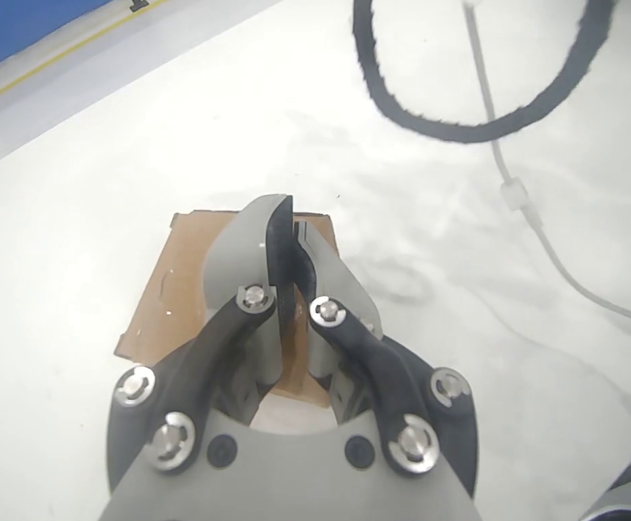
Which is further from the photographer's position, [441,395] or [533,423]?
[533,423]

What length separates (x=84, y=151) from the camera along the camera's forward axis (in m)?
0.361

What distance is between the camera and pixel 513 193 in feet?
0.791

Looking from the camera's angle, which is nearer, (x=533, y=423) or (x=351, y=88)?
(x=533, y=423)

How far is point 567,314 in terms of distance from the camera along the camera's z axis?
0.652 feet

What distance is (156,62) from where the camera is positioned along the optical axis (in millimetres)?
1757

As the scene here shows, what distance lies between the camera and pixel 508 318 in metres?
0.204

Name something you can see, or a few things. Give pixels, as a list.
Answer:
- brown carton [172,290]

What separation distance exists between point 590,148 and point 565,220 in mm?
76

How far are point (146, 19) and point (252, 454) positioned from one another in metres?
2.975

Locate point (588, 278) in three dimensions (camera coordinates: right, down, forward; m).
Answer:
(0.170, 0.012, 0.206)

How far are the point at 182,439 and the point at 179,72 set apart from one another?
48.0 cm

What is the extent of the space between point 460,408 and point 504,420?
13.5cm

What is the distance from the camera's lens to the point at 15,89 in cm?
201.8

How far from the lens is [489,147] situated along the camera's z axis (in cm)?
26.4

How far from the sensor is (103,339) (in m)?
0.240

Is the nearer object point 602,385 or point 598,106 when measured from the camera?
point 602,385

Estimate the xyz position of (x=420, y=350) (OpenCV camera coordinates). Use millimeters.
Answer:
(63, 54, 204)
